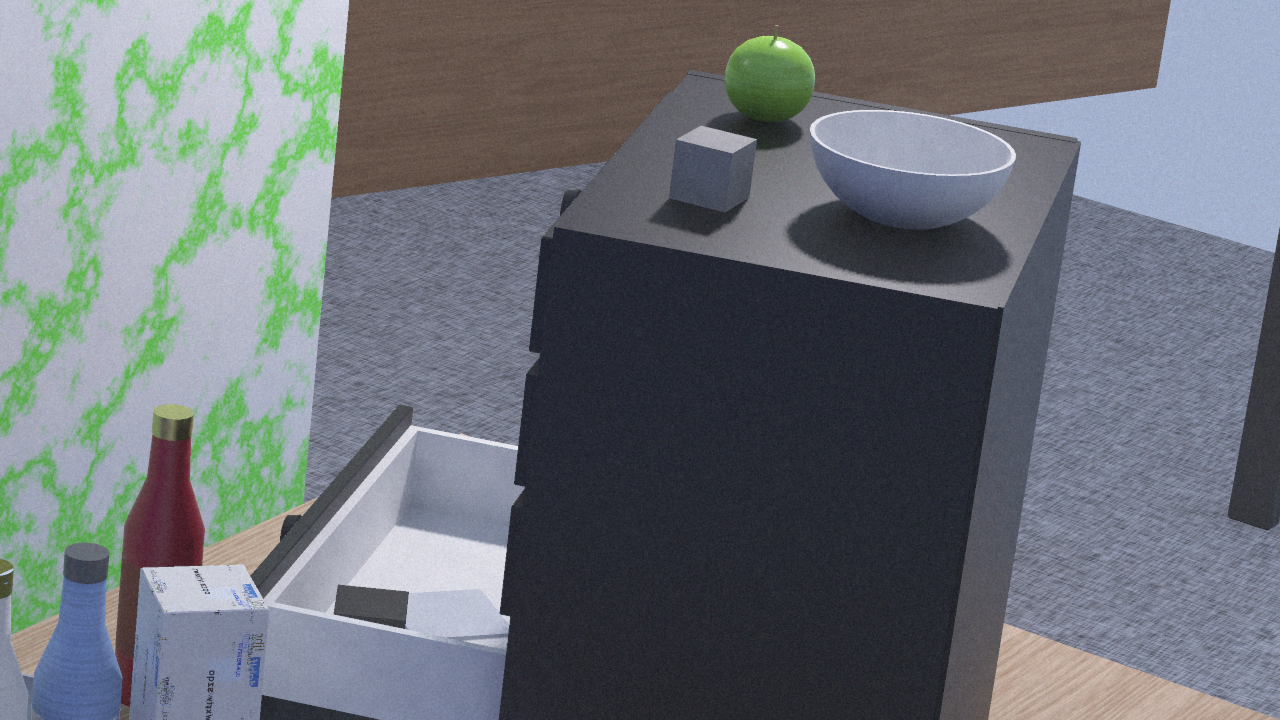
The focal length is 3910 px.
Query: What's the distance to the cube at pixel column 712, row 168 from the camera position?
A) 129 cm B) 533 cm C) 262 cm D) 1087 cm
Result: C) 262 cm
Query: Between the spot at pixel column 170, row 46 and the bottle at pixel column 79, row 646, which is nearer the lens?
A) the spot at pixel column 170, row 46 B) the bottle at pixel column 79, row 646
Result: B) the bottle at pixel column 79, row 646
Query: the spot at pixel column 32, row 471 vs the spot at pixel column 647, row 475, which is further away
A) the spot at pixel column 32, row 471 B) the spot at pixel column 647, row 475
Result: A) the spot at pixel column 32, row 471
Query: I want to know how far the bowl at pixel column 909, row 166 is from the camera.
A) 1878 cm B) 516 cm C) 271 cm D) 985 cm
Result: C) 271 cm
Query: Is the tile at pixel column 455, row 615 less than 160 cm out from the lens?
A) No B) Yes
Result: A) No
Query: Compute the depth difference, the spot at pixel column 585, row 179 minus the spot at pixel column 209, row 333.
A) 372 cm B) 767 cm
Result: A) 372 cm
Query: distance camera the spot at pixel column 327, row 583
A) 286 cm B) 139 cm C) 1209 cm D) 588 cm
Result: A) 286 cm
